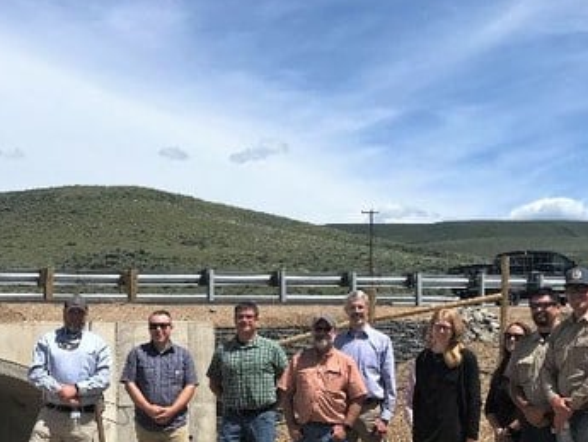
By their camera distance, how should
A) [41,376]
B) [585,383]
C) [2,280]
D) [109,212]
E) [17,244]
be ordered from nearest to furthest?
1. [585,383]
2. [41,376]
3. [2,280]
4. [17,244]
5. [109,212]

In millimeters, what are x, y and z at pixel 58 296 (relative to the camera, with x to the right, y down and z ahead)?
(-3947, 1256, 16985)

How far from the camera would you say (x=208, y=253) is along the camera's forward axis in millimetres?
49902

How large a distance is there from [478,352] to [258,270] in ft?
90.3

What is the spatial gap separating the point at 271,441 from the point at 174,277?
9545 millimetres

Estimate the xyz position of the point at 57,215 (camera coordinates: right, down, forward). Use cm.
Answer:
(-1403, -30, 6020)

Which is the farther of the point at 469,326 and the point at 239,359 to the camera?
the point at 469,326

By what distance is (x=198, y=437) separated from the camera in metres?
13.7

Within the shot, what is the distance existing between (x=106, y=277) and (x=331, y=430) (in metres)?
10.1

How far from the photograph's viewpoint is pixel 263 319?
16.4m

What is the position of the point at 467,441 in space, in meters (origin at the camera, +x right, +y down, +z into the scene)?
(1.23, 1.56, 7.29)

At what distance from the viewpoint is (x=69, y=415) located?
8324 mm

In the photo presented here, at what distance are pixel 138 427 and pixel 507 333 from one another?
315 cm

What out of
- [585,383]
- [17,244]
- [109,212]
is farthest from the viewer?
[109,212]

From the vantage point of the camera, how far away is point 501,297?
45.9 ft

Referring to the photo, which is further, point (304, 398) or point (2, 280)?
point (2, 280)

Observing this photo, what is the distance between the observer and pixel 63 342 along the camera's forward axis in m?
8.38

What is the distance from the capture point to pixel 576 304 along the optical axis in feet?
22.8

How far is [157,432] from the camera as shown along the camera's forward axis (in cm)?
847

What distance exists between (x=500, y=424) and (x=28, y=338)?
21.7 feet

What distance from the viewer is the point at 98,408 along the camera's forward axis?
8.56 m

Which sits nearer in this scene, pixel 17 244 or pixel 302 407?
pixel 302 407

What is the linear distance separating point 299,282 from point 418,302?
7.47 feet
